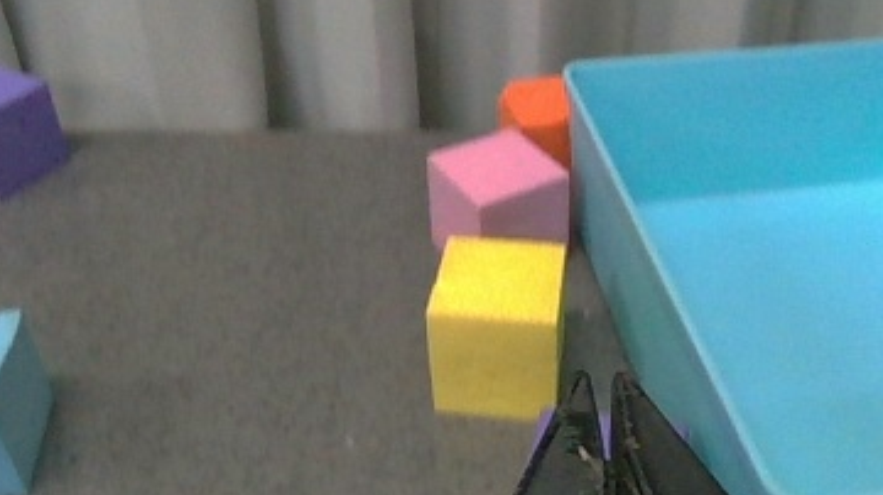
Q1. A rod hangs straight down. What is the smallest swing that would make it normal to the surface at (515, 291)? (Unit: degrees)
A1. 0

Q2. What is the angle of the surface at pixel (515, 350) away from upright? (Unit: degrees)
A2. 1

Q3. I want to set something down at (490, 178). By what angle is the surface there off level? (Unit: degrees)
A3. 1

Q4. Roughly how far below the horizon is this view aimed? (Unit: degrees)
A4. 36

